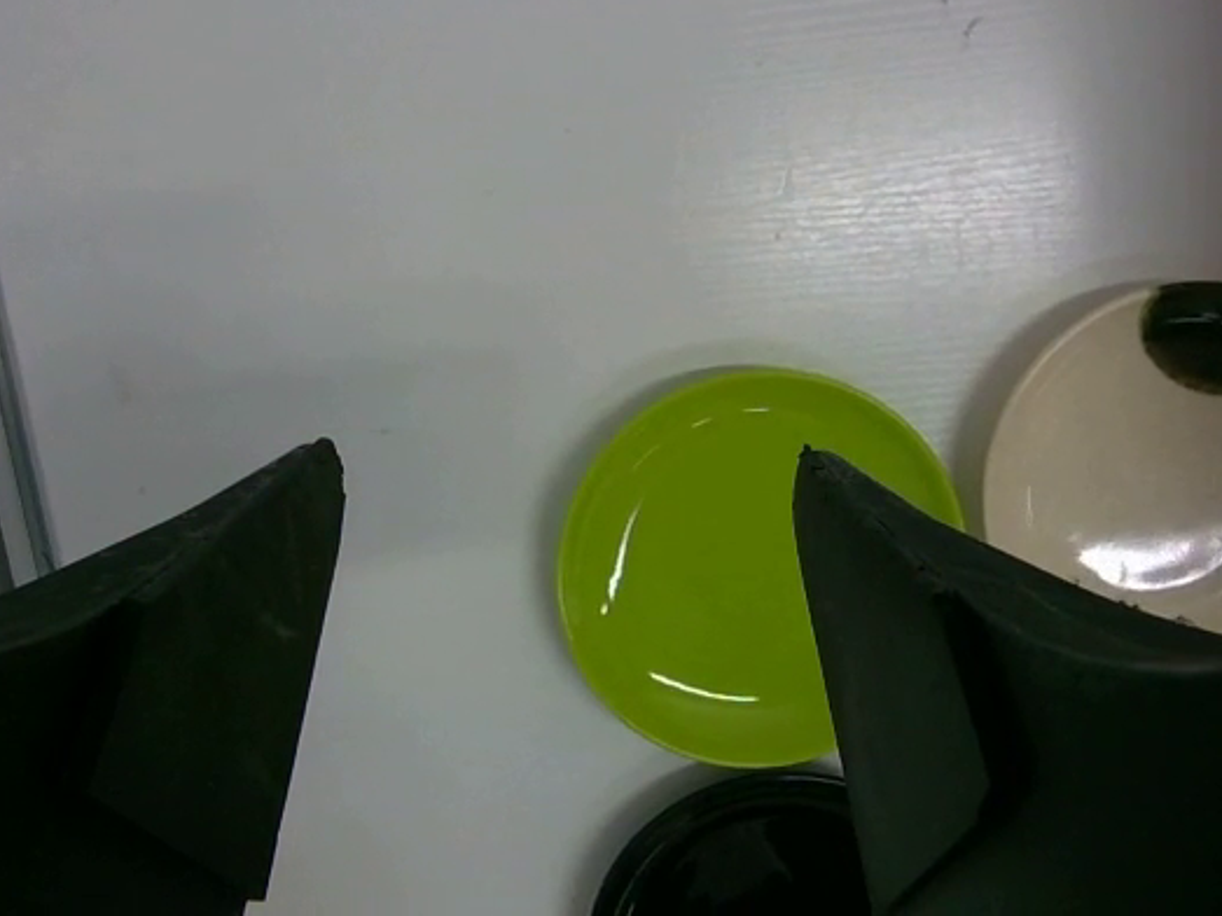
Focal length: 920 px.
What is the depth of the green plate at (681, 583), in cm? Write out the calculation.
True size ≈ 15.0 cm
Opposite edges: (640, 731), (838, 383)
Size in pixels = sqrt((838 - 640)^2 + (731 - 383)^2) = 400 px
Depth = focal length * true size / size in pixels = 920 * 15.0 / 400 = 34.5 cm
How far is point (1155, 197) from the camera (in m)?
0.332
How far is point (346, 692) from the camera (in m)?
0.350
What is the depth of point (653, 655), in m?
0.346
